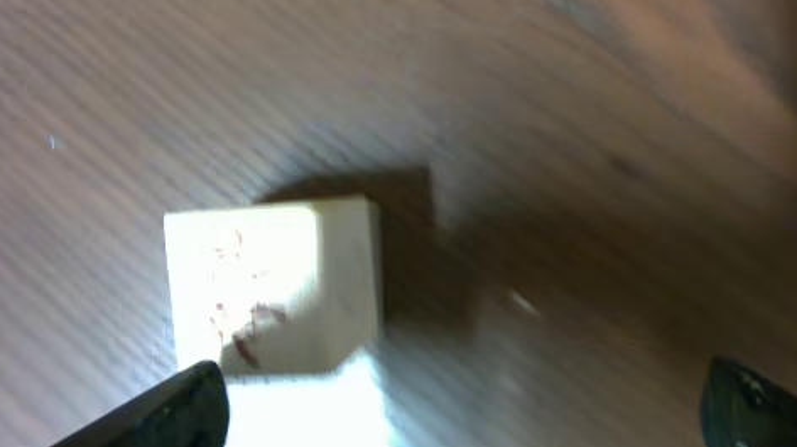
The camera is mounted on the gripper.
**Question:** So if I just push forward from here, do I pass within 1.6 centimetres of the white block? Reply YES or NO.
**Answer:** NO.

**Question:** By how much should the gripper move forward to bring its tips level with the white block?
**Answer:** Approx. 0.9 centimetres.

